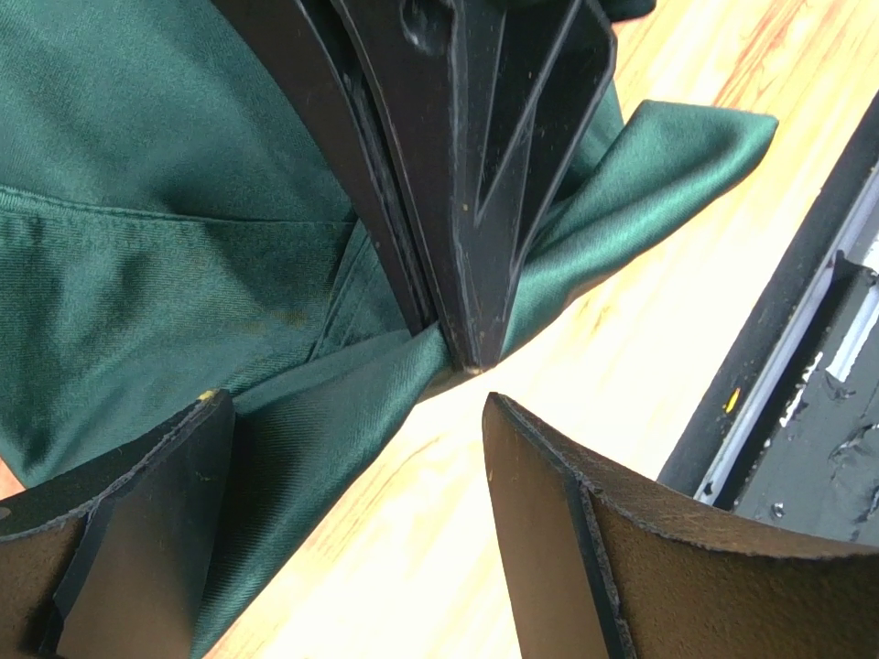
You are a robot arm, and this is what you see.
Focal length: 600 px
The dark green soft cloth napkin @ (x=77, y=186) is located 0.10 m from the end effector's fingertips.
